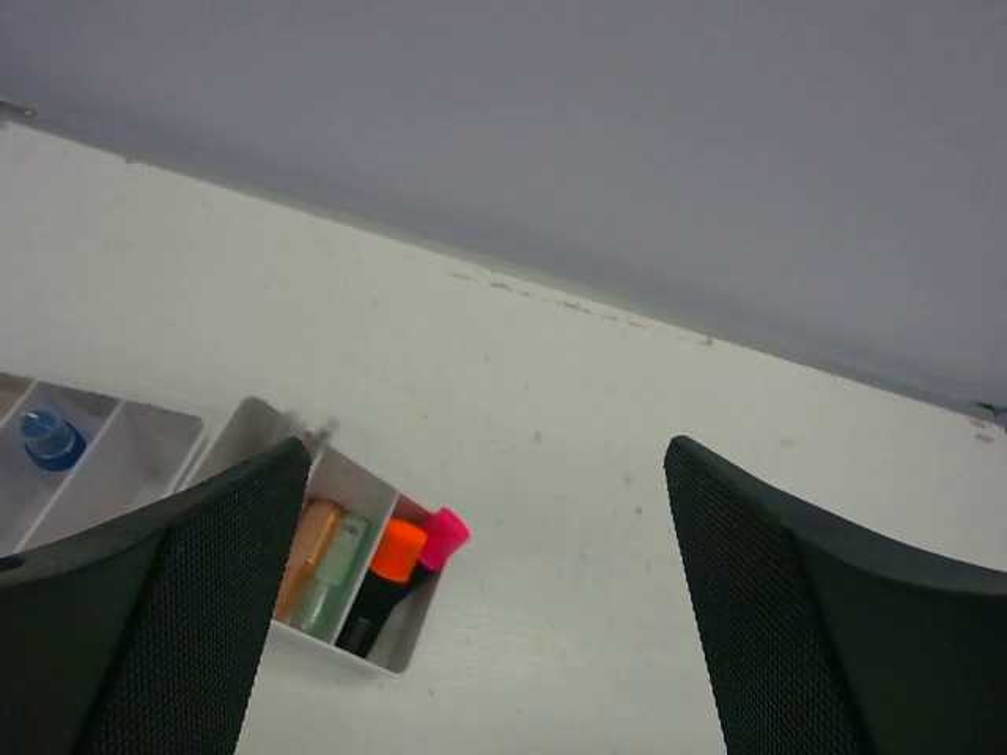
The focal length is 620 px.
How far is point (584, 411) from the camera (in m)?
0.553
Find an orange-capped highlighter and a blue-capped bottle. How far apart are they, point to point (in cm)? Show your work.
Orange-capped highlighter: at (397, 552), depth ≈ 36.4 cm
Blue-capped bottle: at (49, 439), depth ≈ 29.0 cm
Gap across the image ≈ 17.0 cm
Depth gap = 36.4 - 29.0 = 7.4 cm
Total distance = √(gap across the image² + depth gap²) = √(17.0² + 7.4²) = 18.5 cm
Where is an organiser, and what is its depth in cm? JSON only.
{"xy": [217, 445], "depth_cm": 30.7}
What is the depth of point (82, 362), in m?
0.422
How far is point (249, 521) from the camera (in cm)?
12.4
